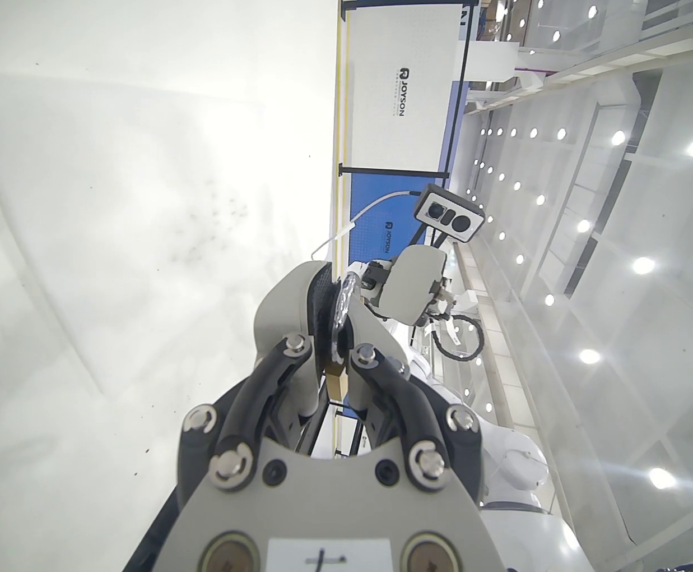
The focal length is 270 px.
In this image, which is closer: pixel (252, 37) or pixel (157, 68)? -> pixel (157, 68)
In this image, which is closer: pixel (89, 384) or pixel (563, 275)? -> pixel (89, 384)
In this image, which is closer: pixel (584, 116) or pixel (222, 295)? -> pixel (222, 295)
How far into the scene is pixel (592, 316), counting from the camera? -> 661.7 cm
